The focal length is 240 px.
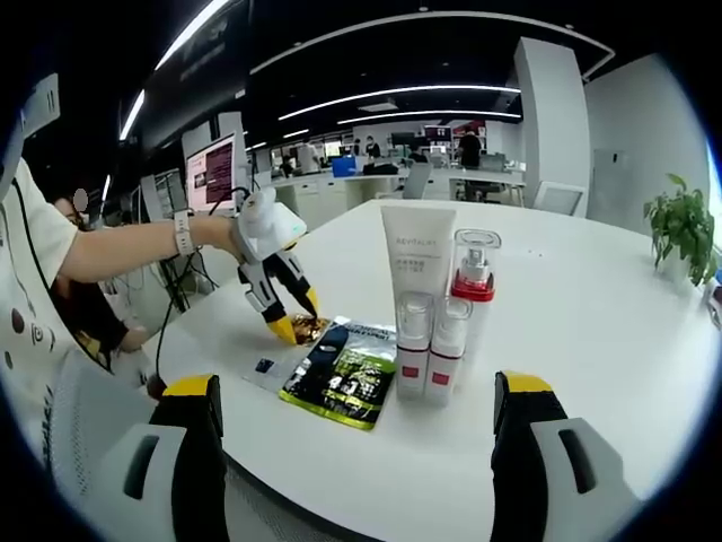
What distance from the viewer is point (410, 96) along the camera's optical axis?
4010 millimetres

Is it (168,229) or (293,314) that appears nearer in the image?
(168,229)

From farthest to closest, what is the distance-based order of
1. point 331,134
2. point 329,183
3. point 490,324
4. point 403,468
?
point 331,134 → point 329,183 → point 490,324 → point 403,468

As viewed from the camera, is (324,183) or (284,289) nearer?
(284,289)

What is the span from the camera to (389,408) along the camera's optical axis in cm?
21.5

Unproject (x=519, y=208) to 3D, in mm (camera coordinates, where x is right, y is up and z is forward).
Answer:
(725, 284, 867)

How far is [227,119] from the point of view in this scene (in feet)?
10.809

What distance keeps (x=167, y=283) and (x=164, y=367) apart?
160.4 centimetres

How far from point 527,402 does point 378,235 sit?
639 millimetres

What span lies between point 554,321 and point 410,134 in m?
5.181

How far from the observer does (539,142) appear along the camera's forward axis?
5.564 feet

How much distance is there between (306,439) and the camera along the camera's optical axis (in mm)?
188

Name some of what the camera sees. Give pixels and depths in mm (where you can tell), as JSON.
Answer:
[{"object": "pouch", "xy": [344, 373], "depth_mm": 263}, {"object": "red-collared pump bottle", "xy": [475, 277], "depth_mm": 173}, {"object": "potted plant", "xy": [680, 226]}, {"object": "white tube", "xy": [416, 255], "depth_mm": 186}, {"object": "round white table", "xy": [587, 329]}, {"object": "gold sachet", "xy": [309, 329], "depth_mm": 345}]

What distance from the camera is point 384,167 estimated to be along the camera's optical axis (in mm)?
2512

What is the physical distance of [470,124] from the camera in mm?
4142

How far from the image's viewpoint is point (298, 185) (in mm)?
2846

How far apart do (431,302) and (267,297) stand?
0.669ft

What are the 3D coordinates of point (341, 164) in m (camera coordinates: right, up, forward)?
(-0.202, 1.297, 2.681)
